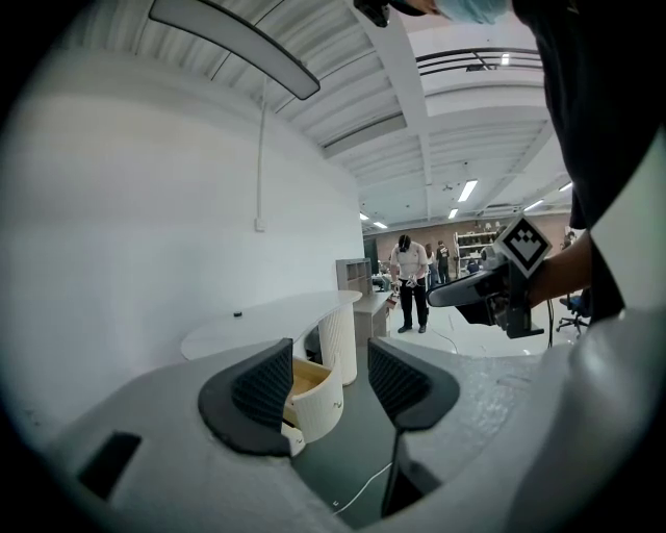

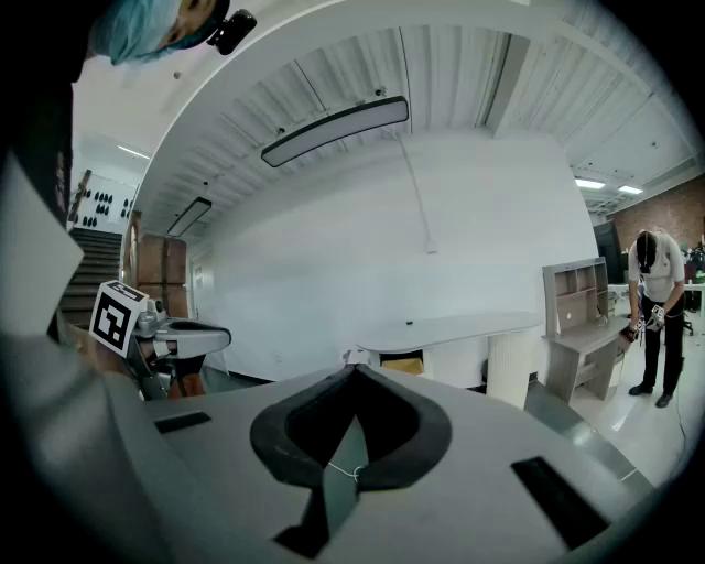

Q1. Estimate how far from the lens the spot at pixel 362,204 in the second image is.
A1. 1.51 meters

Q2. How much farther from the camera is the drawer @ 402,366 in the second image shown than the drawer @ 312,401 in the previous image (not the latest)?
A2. 0.54 meters

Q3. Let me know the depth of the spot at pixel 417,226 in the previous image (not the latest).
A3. 5.19 meters

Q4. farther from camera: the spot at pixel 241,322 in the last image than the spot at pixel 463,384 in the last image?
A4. yes

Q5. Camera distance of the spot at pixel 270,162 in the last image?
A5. 1.24 meters

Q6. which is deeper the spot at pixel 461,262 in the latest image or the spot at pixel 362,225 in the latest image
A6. the spot at pixel 362,225 in the latest image

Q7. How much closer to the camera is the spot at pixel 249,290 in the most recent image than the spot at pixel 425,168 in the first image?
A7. 0.41 meters

